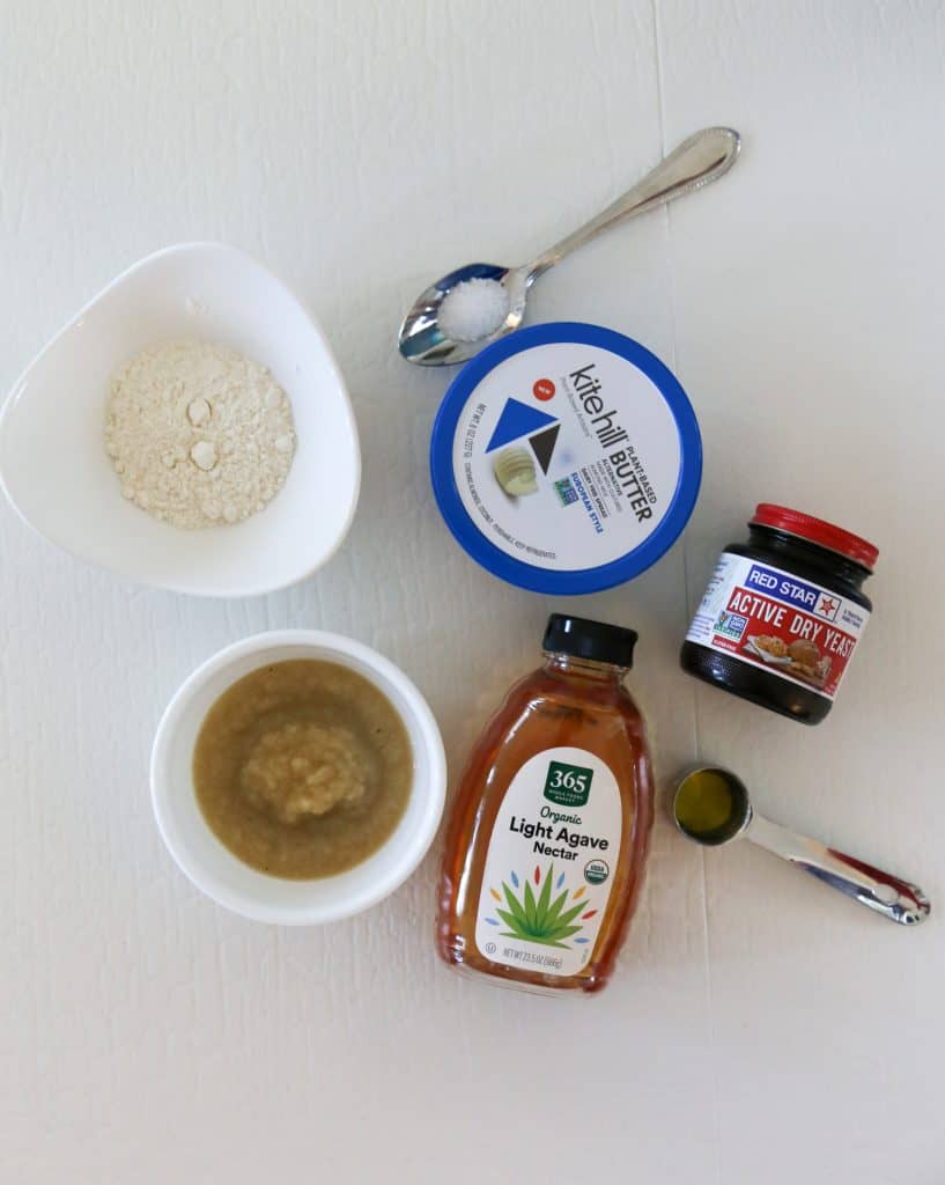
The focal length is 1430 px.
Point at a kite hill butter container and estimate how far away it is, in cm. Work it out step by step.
Position in the image: (565, 457)
Edge pixels: (467, 362), (662, 552)
Size in pixels = √((662 − 467)² + (552 − 362)²) = 272 px
Real size ≈ 11.8 cm
Depth = focal length × real size ÷ size in pixels = 1430 × 11.8 ÷ 272 = 62.0 cm
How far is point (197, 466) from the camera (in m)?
0.61
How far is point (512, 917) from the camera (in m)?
0.61
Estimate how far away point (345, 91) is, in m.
0.66
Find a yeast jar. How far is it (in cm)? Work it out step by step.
Position in the image: (783, 613)
Edge pixels: (747, 697), (824, 522)
Size in pixels = √((824 − 747)² + (697 − 522)²) = 191 px
Real size ≈ 8.2 cm
Depth = focal length × real size ÷ size in pixels = 1430 × 8.2 ÷ 191 = 61.4 cm
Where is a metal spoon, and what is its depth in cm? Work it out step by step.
Position in the image: (518, 280)
Edge pixels: (403, 353), (737, 135)
Size in pixels = √((737 − 403)² + (353 − 135)²) = 399 px
Real size ≈ 18.3 cm
Depth = focal length × real size ÷ size in pixels = 1430 × 18.3 ÷ 399 = 65.6 cm
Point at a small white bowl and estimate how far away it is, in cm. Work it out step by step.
Position in the image: (227, 865)
Edge pixels: (160, 725), (426, 852)
Size in pixels = √((426 − 160)² + (852 − 725)²) = 295 px
Real size ≈ 12.4 cm
Depth = focal length × real size ÷ size in pixels = 1430 × 12.4 ÷ 295 = 60.1 cm
